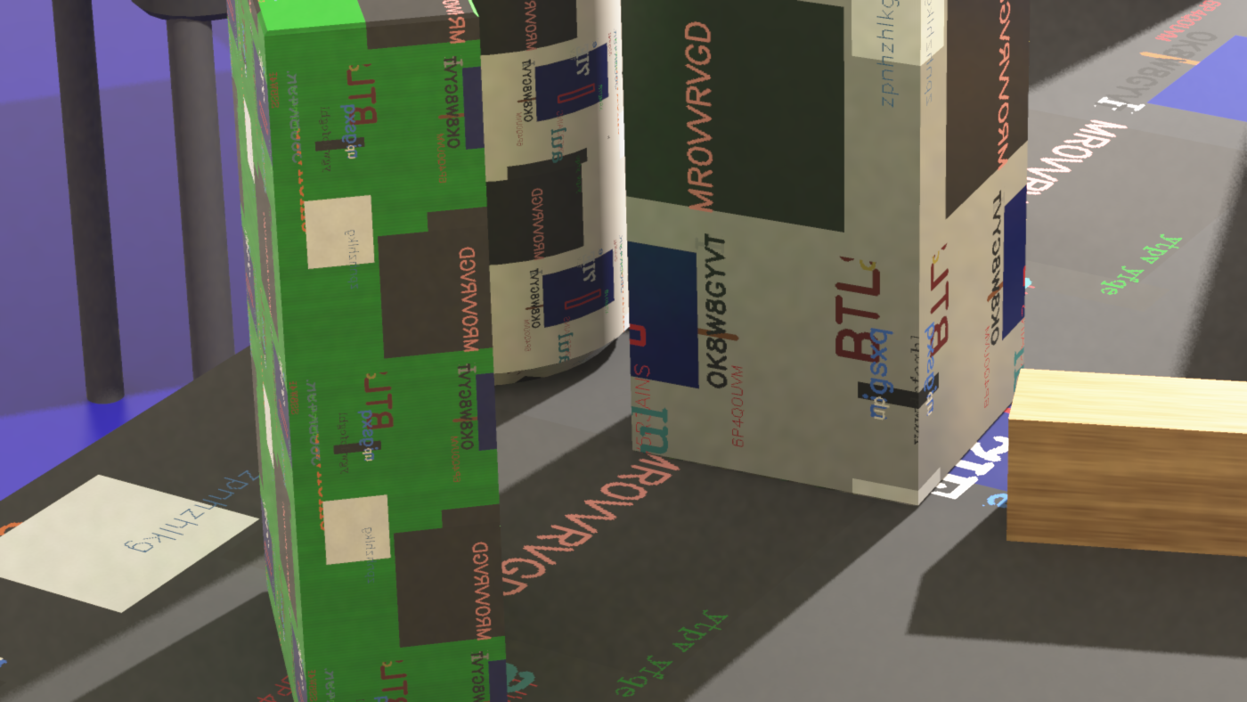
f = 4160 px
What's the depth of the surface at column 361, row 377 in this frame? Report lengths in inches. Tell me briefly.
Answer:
Somewhere near 32 inches.
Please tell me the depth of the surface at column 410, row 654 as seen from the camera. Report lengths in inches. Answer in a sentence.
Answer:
The depth is 33 inches.
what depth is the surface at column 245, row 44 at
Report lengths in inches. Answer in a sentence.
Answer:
The depth is 33 inches.
